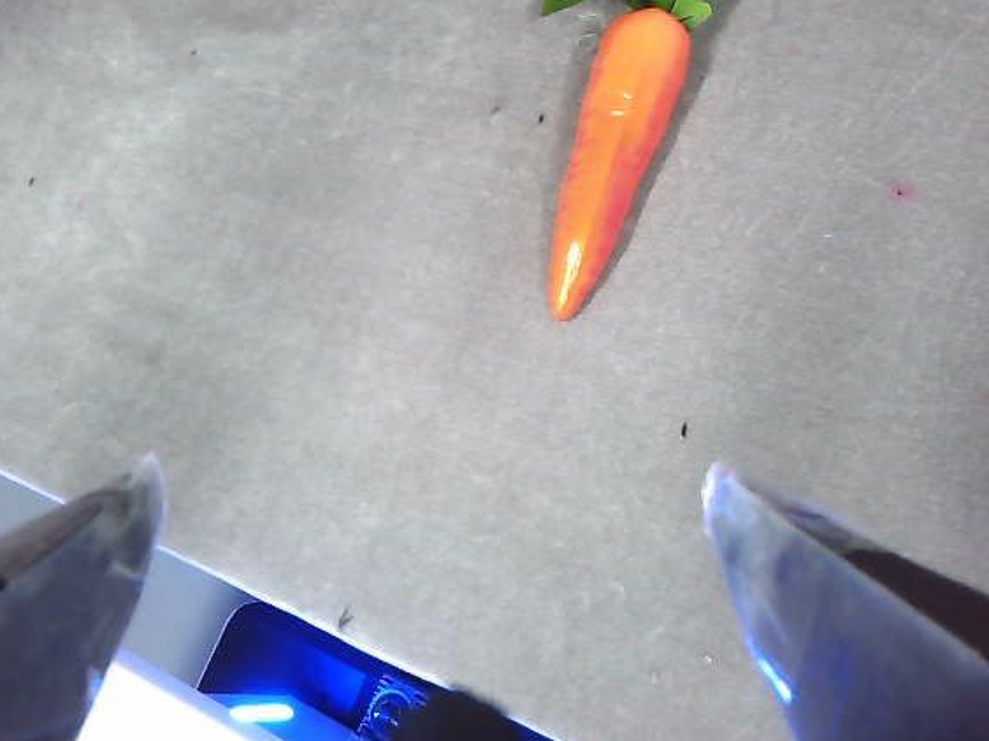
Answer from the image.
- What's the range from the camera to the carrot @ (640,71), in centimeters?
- around 34.0 centimetres
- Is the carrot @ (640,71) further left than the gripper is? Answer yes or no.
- no
